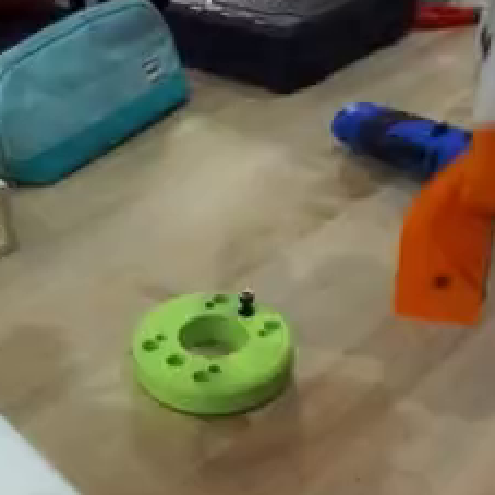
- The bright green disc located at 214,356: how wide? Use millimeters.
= 85
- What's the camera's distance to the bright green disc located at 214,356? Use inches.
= 17.7
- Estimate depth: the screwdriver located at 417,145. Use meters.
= 0.583
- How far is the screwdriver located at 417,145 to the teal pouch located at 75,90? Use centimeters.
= 27.0
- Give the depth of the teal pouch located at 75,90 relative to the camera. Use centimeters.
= 64.2
